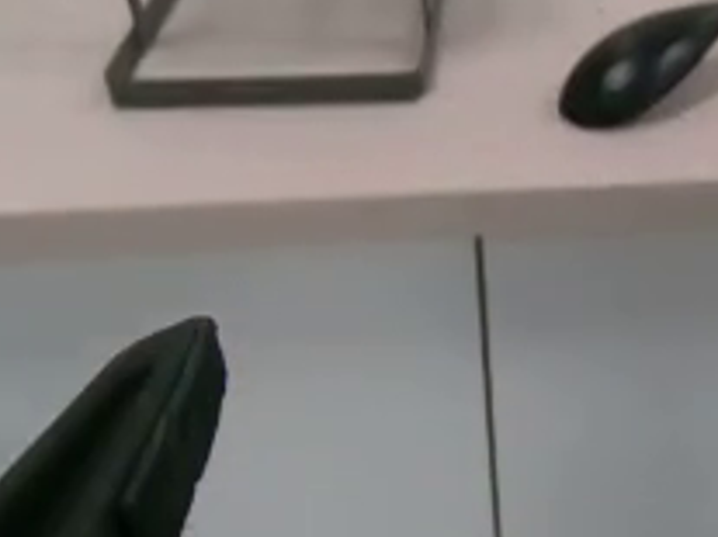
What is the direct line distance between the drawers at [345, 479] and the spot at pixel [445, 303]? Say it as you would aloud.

ten centimetres

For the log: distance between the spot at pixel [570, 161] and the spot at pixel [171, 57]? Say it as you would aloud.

seventeen centimetres

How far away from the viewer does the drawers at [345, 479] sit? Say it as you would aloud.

forty-six centimetres

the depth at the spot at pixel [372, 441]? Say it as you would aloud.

forty-five centimetres

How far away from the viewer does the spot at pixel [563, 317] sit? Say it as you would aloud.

forty-one centimetres

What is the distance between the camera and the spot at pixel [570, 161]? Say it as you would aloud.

thirty-eight centimetres

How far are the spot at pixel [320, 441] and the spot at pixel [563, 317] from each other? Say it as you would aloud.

eleven centimetres

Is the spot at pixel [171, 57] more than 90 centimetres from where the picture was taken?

no

